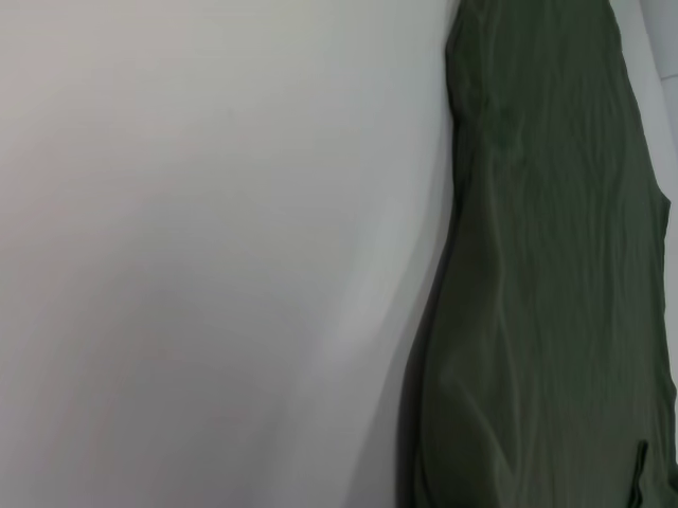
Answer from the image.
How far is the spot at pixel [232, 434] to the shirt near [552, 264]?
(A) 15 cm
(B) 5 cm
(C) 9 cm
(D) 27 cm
(D) 27 cm
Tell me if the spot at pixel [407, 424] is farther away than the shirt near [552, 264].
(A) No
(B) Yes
(A) No
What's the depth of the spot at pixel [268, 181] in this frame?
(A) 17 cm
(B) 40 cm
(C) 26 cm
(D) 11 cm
(A) 17 cm
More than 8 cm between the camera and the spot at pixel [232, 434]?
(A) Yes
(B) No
(A) Yes
